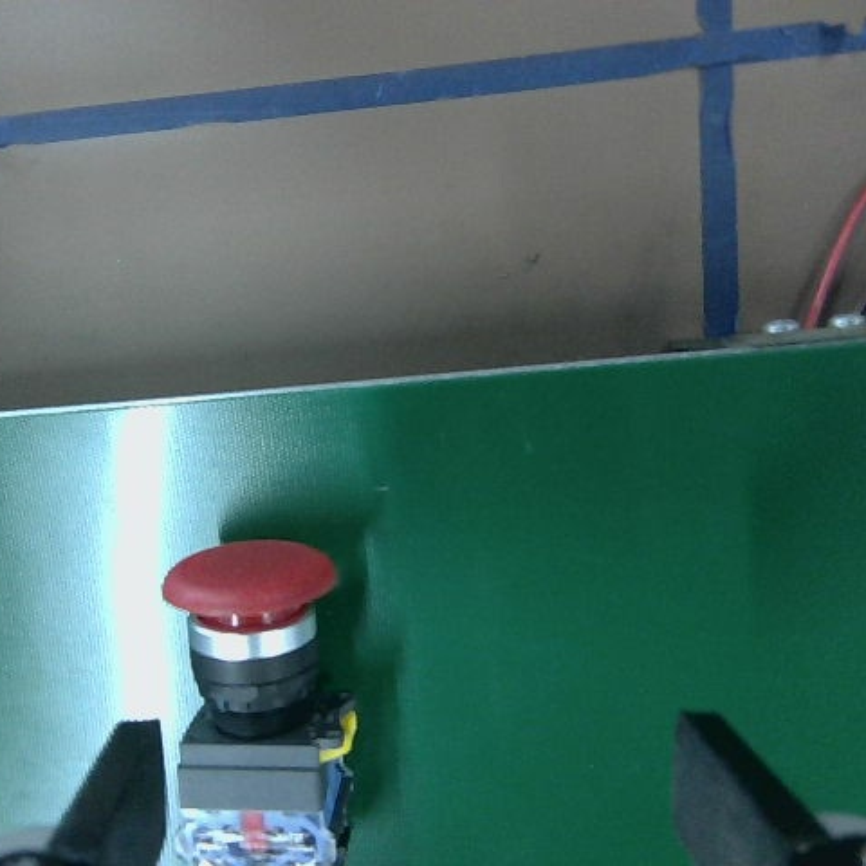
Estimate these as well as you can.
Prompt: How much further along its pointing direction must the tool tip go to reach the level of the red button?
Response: 27 millimeters

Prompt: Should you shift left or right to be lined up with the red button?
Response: left

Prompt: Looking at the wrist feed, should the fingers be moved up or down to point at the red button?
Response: up

